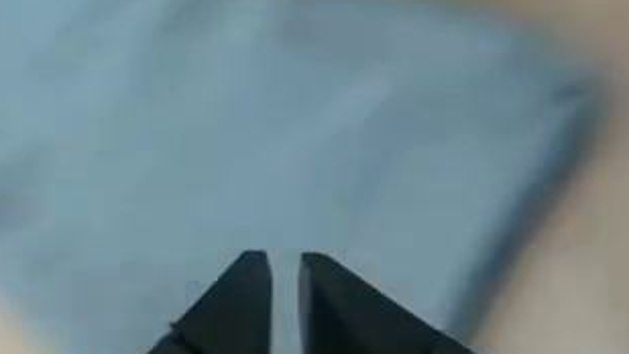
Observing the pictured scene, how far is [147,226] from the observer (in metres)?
0.22

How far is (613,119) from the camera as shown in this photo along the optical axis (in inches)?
7.02

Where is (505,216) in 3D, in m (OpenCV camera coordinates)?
(0.048, 0.010, 0.178)

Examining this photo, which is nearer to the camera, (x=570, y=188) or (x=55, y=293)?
(x=570, y=188)

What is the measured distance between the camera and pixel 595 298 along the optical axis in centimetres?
16.2

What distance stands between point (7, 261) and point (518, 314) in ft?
0.59

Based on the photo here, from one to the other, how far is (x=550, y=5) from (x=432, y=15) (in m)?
0.03

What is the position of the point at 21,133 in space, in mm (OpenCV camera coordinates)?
(-125, -19, 267)

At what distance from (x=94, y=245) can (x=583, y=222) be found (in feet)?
0.50

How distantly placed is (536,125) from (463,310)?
5.4cm

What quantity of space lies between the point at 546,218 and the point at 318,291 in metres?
0.10

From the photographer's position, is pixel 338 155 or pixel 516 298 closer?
pixel 516 298

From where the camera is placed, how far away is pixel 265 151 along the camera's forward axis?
0.706 feet

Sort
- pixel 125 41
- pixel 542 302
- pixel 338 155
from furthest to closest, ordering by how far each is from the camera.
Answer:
pixel 125 41 → pixel 338 155 → pixel 542 302

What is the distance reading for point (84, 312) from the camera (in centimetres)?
21.5

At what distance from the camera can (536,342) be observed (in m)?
0.16

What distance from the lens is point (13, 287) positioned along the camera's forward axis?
0.23 meters

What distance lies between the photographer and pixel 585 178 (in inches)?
6.88

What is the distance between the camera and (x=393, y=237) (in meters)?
0.19

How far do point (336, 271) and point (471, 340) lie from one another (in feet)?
0.27

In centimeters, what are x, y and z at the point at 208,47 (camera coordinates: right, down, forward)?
(-4.0, -4.9, 24.5)

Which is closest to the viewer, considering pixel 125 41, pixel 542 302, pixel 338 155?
pixel 542 302
